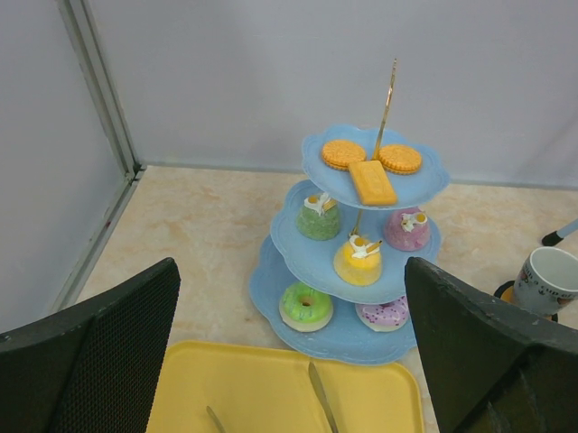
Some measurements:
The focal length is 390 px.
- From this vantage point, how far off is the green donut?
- around 0.489 m
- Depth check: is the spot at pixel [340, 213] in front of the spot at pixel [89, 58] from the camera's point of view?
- yes
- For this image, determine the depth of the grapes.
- not visible
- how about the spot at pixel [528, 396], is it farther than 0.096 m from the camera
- no
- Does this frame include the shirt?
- no
